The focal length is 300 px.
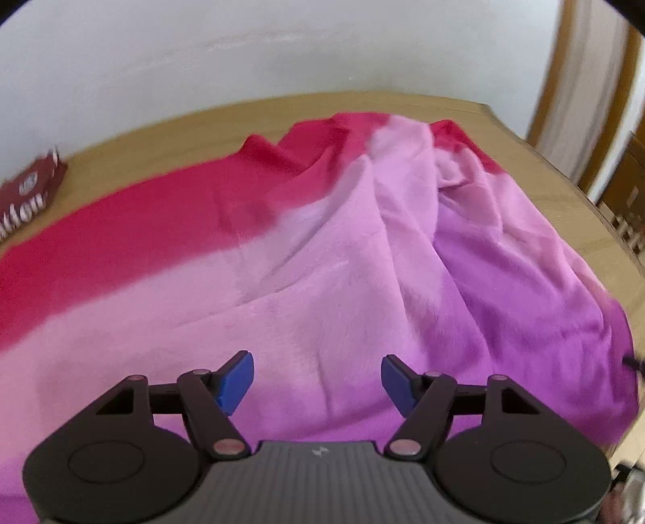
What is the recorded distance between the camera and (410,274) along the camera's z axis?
270 mm

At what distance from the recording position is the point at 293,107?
1.737ft

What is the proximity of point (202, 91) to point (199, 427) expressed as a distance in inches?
27.45

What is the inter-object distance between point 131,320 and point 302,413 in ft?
0.573

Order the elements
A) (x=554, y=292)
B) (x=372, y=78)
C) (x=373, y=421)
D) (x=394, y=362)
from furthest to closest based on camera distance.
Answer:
(x=372, y=78) → (x=554, y=292) → (x=373, y=421) → (x=394, y=362)

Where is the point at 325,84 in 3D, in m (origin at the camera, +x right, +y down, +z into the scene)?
(0.008, -0.440, 0.623)

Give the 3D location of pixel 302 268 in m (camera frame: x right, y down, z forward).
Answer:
(-0.018, 0.002, 0.271)

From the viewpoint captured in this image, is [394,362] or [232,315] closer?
[394,362]

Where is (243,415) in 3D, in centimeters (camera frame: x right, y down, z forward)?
(-5.7, 10.9, 19.2)

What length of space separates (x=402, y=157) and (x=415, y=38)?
0.497 meters

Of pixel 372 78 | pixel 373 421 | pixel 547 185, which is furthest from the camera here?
pixel 372 78

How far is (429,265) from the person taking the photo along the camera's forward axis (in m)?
0.276

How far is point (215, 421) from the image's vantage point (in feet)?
0.207

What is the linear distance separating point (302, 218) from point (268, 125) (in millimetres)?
267

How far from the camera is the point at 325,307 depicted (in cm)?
24.6

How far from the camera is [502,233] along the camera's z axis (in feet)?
1.033

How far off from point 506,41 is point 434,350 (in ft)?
3.245

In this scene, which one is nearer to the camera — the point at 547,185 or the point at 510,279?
the point at 510,279

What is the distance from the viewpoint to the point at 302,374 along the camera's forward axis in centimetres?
21.3

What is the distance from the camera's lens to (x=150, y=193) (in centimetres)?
34.0

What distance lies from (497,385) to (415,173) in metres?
0.339

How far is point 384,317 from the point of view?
241mm

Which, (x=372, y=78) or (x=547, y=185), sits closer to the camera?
(x=547, y=185)
